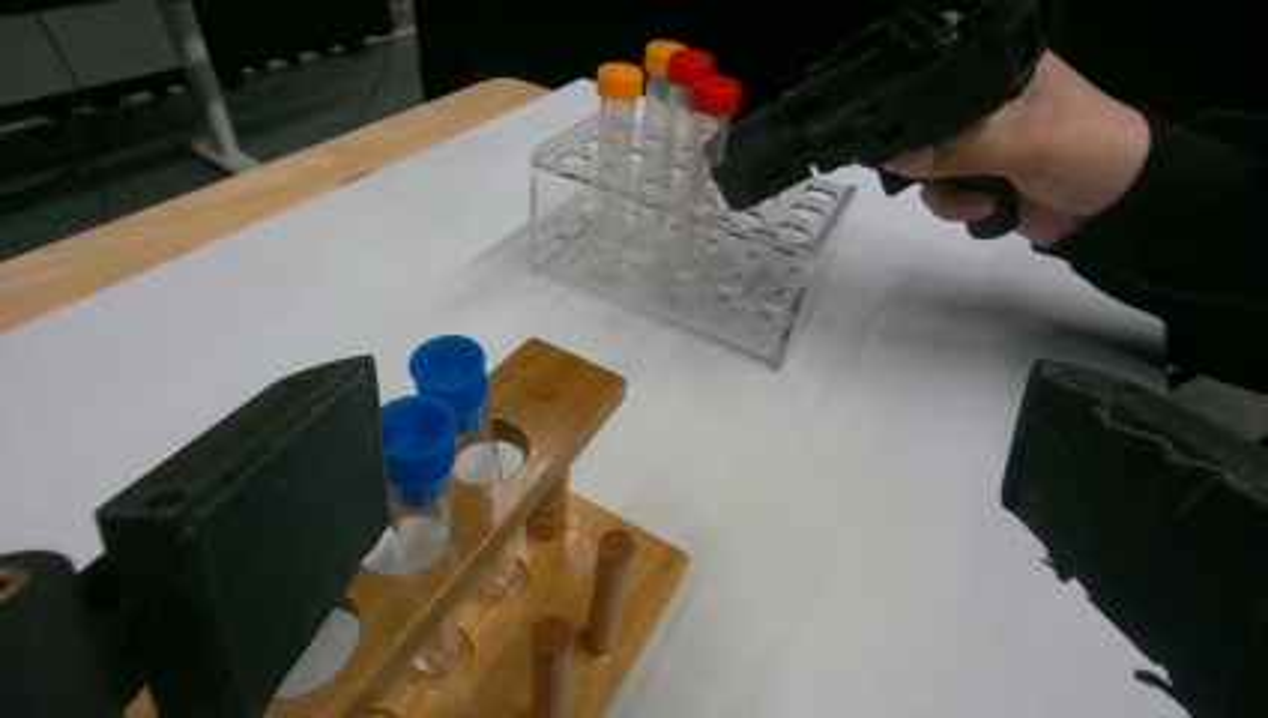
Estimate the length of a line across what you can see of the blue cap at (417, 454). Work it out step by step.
Physical span: about 2.2 cm
Edges: (417, 396), (417, 504)
Span in the image = 504 - 396 = 108 px
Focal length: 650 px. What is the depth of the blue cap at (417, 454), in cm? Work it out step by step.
Depth = focal length * physical span / span in the image = 650 * 2.2 / 108 = 13.2 cm
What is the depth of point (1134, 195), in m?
0.285
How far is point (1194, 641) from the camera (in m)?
0.062
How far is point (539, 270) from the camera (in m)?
0.375
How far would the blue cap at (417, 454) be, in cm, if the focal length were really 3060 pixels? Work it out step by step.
Depth = focal length * physical span / span in the image = 3060 * 2.2 / 108 = 62.3 cm
